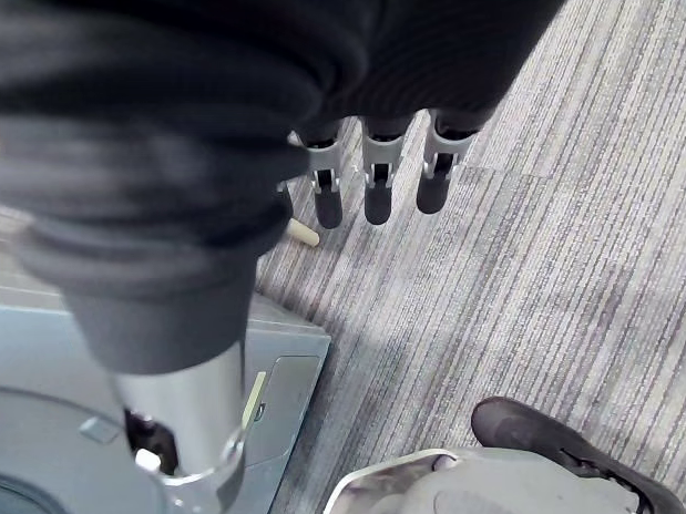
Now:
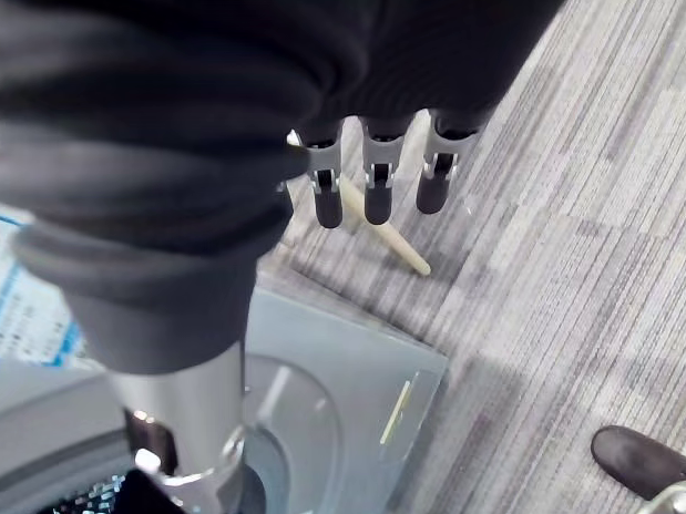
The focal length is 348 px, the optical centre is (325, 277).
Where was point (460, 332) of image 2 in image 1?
[348, 306]
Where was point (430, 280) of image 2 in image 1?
[319, 251]
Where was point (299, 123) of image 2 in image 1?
on the gripper
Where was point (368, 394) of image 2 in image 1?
hidden
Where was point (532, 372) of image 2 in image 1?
[416, 343]
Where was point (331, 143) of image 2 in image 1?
on the gripper
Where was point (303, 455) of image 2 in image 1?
[58, 489]
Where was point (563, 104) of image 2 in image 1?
hidden
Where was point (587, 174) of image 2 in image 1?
hidden
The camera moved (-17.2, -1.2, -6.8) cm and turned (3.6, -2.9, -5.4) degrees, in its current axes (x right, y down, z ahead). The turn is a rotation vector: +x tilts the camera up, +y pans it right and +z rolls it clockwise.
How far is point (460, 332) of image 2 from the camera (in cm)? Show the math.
In image 1: (348, 306)
Lens distortion: small
Without the rotation = (348, 306) rotated by (-3.6, 2.9, 5.4) degrees = (362, 331)
Parallax in x = 362 - 460 = -98 px
Pixels from centre = 362 - 325 = 37 px
Depth = (focal length * move right - pixels from centre * move ahead) / parallax = (348 * (-17.2) - 37 * (-6.8)) / (-98) = (-5985.6 - (-251.6)) / (-98) = -5734 / (-98) = 58.5 cm
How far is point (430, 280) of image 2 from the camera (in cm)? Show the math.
In image 1: (319, 251)
Lens distortion: small
Without the rotation = (319, 251) rotated by (-3.6, 2.9, 5.4) degrees = (338, 273)
Parallax in x = 338 - 430 = -92 px
Pixels from centre = 338 - 325 = 13 px
Depth = (focal length * move right - pixels from centre * move ahead) / parallax = (348 * (-17.2) - 13 * (-6.8)) / (-92) = (-5985.6 - (-88.4)) / (-92) = -5897.2 / (-92) = 64.1 cm
